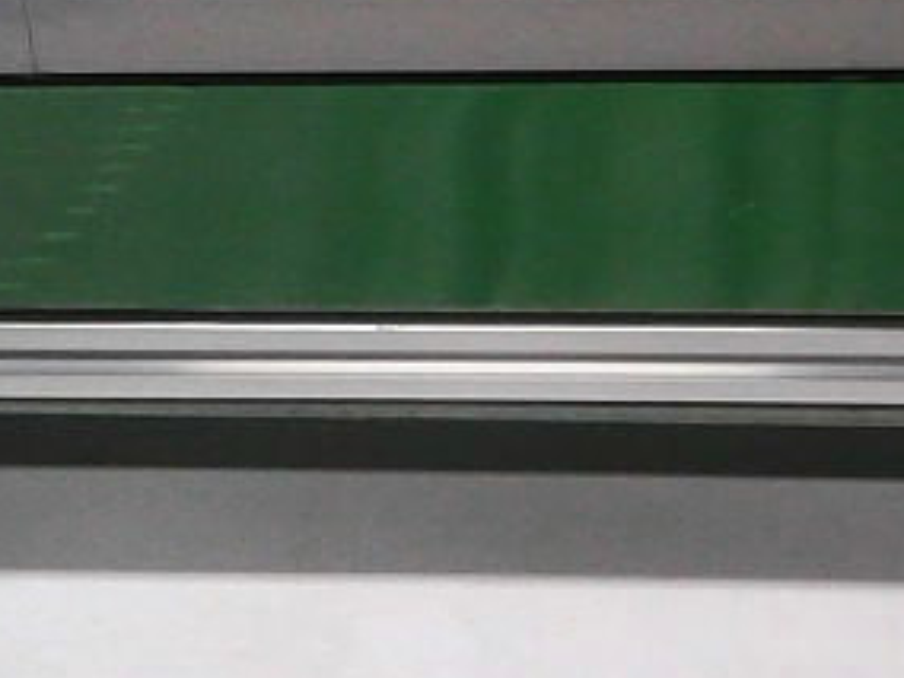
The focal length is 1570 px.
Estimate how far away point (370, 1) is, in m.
0.689
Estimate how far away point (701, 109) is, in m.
0.471
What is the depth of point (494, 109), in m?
0.476
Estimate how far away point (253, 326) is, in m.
0.362
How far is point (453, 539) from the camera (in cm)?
39.4
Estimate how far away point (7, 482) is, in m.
0.418
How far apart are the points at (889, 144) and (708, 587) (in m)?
0.141
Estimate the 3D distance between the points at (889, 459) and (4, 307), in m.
0.227
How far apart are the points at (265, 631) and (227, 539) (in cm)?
3.9
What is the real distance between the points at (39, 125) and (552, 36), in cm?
27.5
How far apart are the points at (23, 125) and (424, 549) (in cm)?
18.6
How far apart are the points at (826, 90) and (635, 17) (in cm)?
22.7
